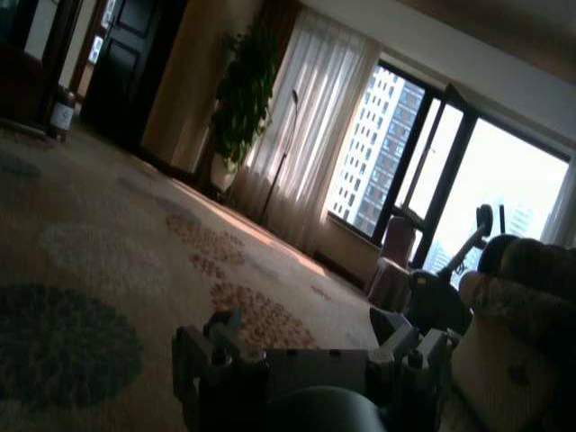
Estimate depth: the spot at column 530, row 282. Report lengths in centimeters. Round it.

~174cm.

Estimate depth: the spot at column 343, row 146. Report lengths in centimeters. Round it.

~392cm.

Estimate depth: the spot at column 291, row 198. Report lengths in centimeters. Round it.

~402cm.

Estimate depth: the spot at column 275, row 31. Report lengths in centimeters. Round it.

~402cm.

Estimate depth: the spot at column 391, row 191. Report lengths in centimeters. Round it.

~402cm.

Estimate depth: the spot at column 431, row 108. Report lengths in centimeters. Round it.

~398cm.

